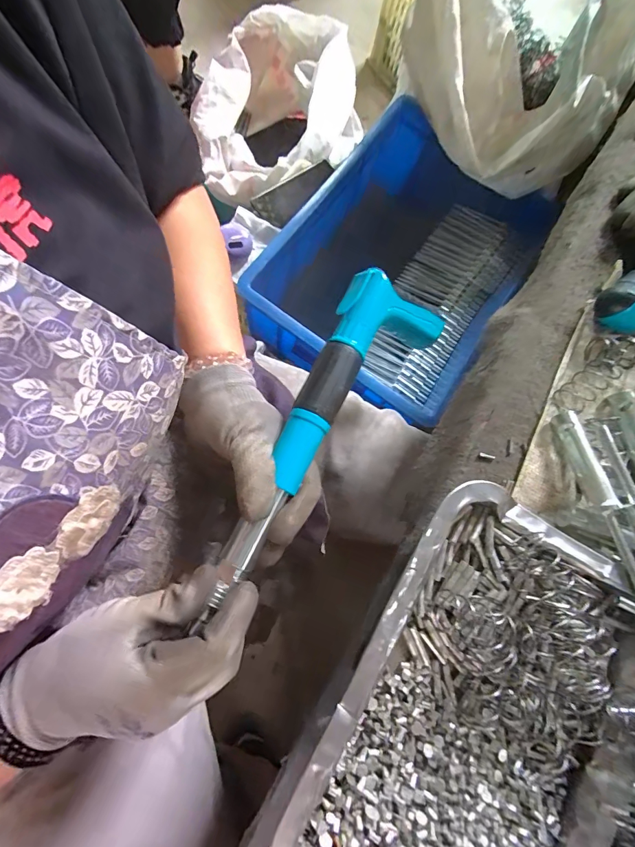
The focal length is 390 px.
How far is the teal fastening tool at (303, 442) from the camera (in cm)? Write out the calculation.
Edge pixels: (442, 319), (194, 628)
Physical size across the line of sight ≈ 31.0 cm
Apparent size = √((442 - 194)² + (628 - 319)²) = 396 px
Depth = focal length × physical size / apparent size = 390 × 31.0 / 396 = 30.5 cm
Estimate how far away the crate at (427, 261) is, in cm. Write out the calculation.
Edge pixels: (429, 124), (269, 351)
Physical size across the line of sight ≈ 38.9 cm
Apparent size = √((429 - 269)² + (351 - 124)²) = 278 px
Depth = focal length × physical size / apparent size = 390 × 38.9 / 278 = 54.6 cm
